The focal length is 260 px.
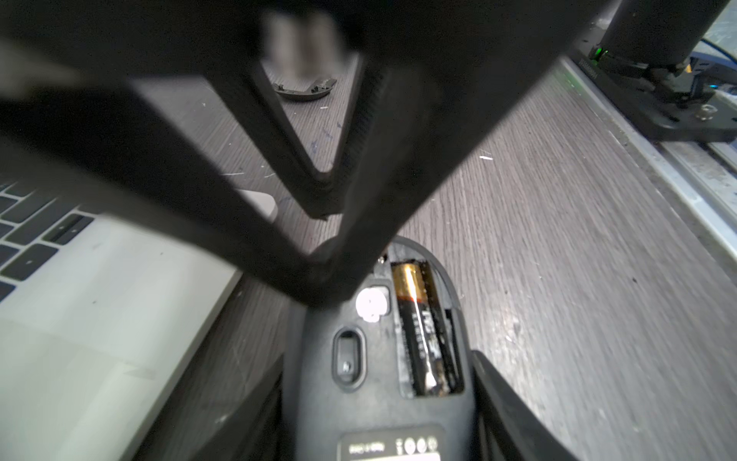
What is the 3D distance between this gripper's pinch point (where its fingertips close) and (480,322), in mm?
47

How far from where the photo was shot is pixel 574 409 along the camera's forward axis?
9.0 cm

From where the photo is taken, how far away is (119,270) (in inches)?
4.65

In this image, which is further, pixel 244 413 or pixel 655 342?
pixel 655 342

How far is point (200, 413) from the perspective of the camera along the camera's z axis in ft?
0.296

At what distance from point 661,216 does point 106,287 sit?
27.9 cm

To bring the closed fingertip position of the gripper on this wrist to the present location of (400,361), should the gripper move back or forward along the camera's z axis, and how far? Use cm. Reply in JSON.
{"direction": "back", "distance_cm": 2.3}

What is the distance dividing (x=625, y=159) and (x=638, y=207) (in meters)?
0.044

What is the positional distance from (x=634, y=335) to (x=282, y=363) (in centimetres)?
13.6

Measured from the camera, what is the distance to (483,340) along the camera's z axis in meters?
0.104

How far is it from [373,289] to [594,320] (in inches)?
3.88

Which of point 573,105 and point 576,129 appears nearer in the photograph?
point 576,129

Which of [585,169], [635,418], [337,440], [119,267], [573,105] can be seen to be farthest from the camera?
[573,105]

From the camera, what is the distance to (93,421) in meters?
0.085

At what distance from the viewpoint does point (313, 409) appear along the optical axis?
64mm

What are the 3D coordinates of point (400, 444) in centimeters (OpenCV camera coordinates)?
(0.6, 5.0, 6.2)

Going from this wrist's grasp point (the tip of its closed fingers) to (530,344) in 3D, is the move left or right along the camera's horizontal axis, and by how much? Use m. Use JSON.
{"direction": "right", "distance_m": 0.062}

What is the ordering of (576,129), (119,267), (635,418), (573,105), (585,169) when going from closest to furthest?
(635,418) < (119,267) < (585,169) < (576,129) < (573,105)

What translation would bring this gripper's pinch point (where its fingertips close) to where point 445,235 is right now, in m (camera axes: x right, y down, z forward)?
(0.037, -0.044, 0.041)

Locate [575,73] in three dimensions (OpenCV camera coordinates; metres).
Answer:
(0.193, -0.133, 0.248)

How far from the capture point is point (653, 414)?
89mm

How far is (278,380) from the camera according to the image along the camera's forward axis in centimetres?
7.2

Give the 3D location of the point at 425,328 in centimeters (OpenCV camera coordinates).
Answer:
(1.5, 2.9, 7.6)

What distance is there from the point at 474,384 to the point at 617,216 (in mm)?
135

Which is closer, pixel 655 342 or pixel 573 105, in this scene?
pixel 655 342

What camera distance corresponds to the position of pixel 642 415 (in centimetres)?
8.9

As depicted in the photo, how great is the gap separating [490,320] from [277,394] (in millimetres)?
85
